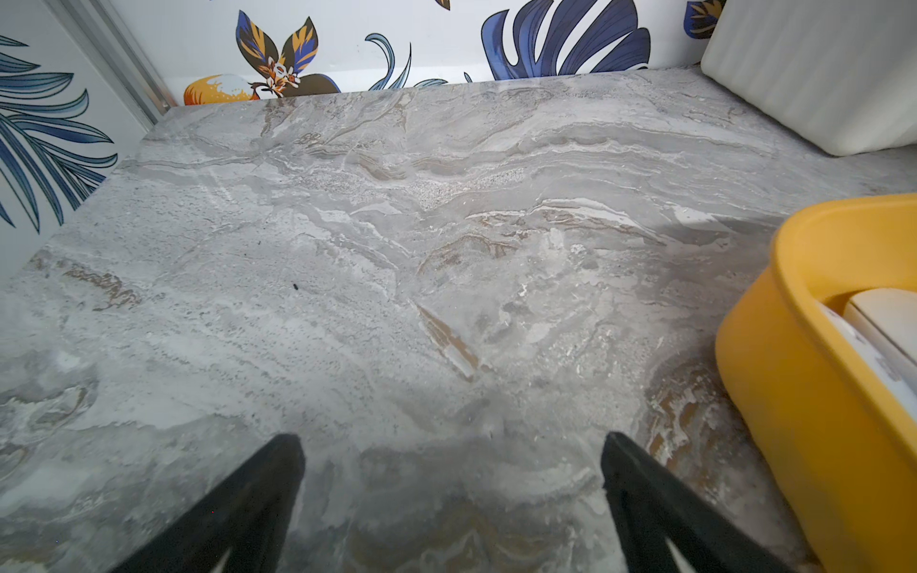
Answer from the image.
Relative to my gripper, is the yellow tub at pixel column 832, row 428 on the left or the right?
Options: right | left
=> right
